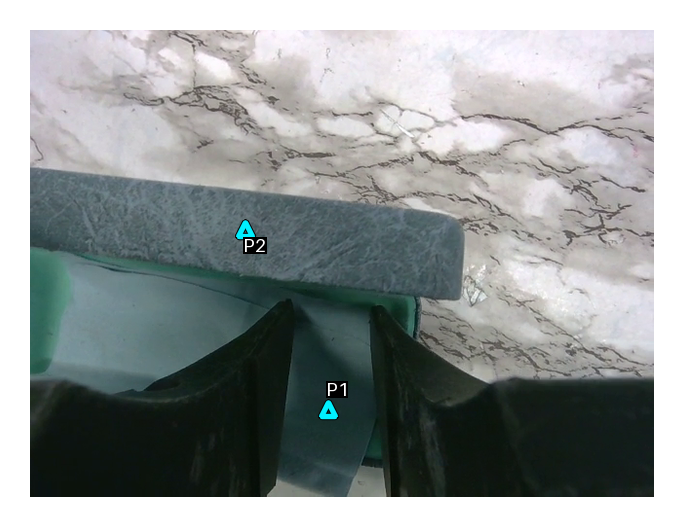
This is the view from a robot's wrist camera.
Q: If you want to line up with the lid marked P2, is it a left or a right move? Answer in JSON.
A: {"answer": "left"}
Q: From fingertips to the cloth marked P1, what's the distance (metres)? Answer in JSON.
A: {"answer_m": 0.036}
